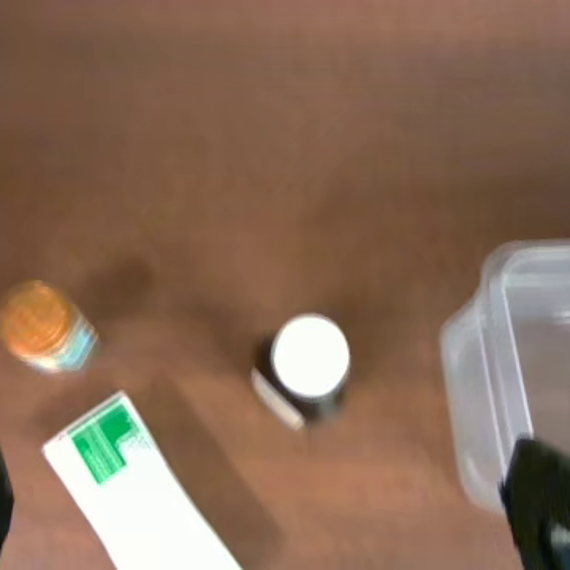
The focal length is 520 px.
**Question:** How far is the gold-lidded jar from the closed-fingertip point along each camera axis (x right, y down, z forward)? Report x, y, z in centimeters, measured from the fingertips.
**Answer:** [-11.5, -1.0, 17.7]

